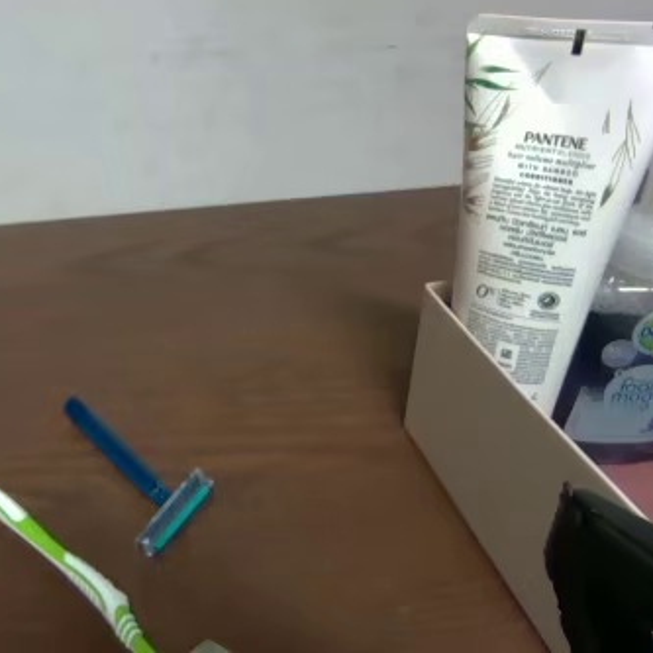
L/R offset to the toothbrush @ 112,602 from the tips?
1.9 in to the left
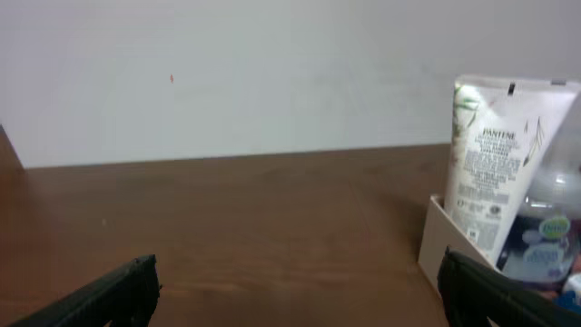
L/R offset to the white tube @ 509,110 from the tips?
6.5 in to the right
